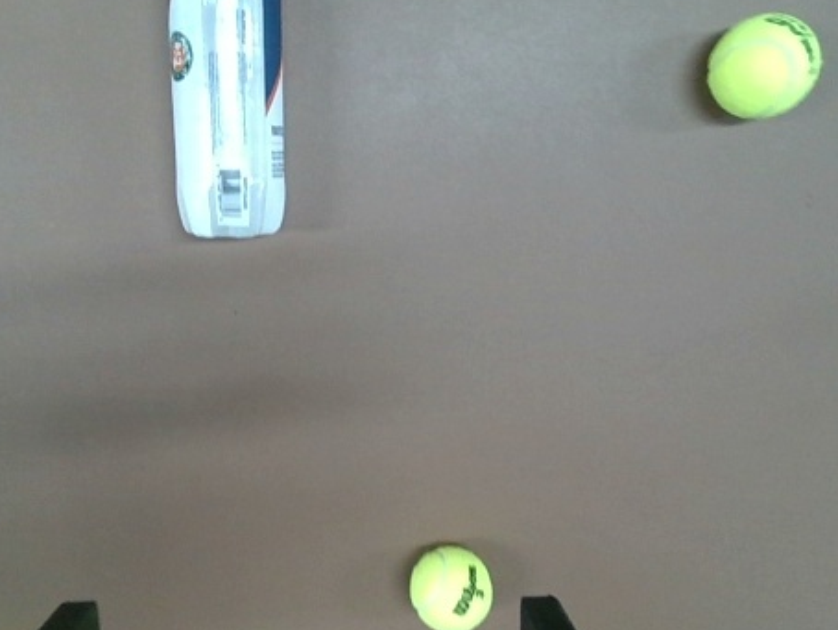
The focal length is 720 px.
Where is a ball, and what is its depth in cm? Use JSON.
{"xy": [766, 60], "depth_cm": 46.3}
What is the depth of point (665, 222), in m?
0.544
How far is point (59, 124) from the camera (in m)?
0.525
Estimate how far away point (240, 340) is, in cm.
57.0
